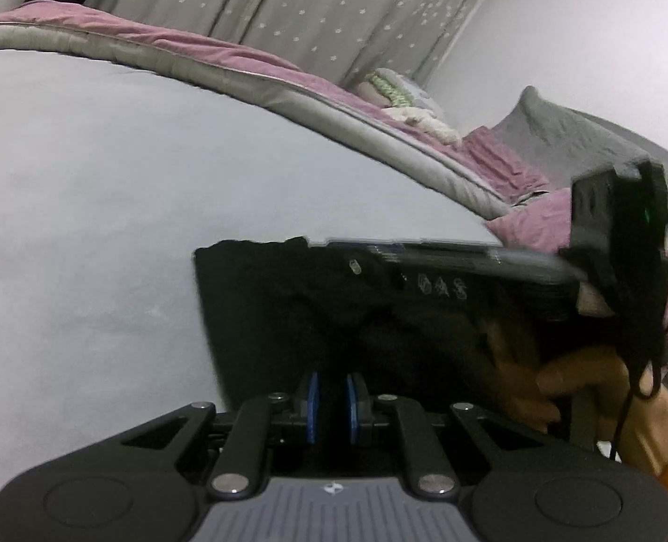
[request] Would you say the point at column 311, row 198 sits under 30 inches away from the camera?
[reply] Yep.
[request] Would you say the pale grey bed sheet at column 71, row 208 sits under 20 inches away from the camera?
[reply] Yep.
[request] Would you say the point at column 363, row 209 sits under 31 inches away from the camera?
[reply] Yep.
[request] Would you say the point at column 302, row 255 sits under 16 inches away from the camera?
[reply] Yep.
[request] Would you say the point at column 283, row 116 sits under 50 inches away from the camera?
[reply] Yep.
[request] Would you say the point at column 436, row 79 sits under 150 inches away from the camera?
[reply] Yep.
